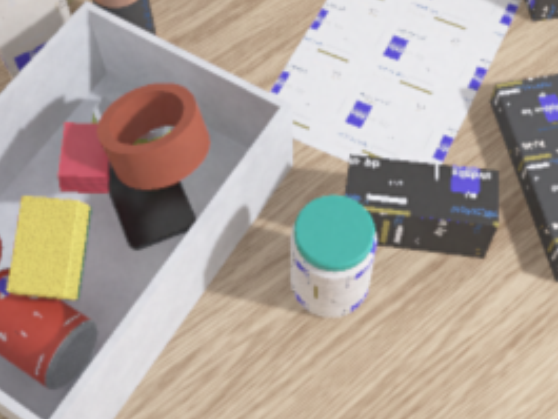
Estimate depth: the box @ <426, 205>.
Approximately 87.7 centimeters.
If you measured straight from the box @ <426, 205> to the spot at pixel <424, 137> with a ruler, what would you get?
Approximately 14.6 centimeters.
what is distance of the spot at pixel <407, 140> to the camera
Approximately 100.0 centimeters.
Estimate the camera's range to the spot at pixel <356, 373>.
Approximately 88.1 centimeters.
